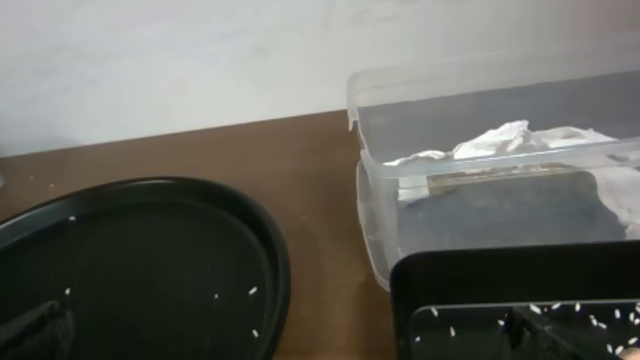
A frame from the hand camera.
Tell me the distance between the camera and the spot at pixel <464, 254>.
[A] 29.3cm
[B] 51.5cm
A
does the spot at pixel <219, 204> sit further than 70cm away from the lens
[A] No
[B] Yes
A
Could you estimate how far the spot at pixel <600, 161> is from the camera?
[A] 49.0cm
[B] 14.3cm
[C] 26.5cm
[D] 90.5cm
C
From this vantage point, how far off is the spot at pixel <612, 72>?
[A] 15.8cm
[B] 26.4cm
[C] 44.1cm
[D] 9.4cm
C
